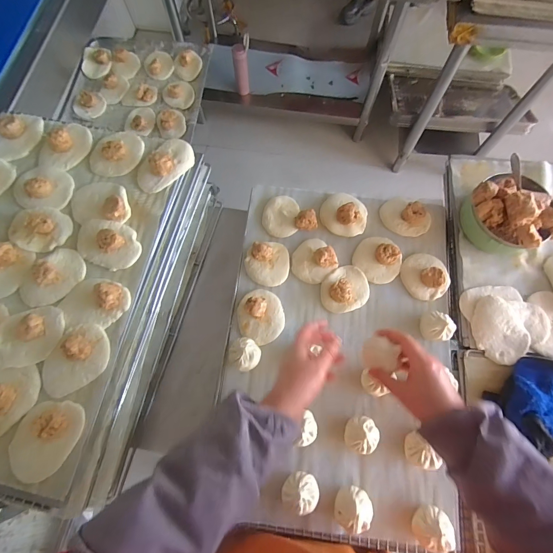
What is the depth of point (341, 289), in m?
0.569
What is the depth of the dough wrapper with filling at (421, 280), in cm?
58.6
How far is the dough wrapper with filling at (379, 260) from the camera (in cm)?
59.9
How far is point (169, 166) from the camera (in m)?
0.560
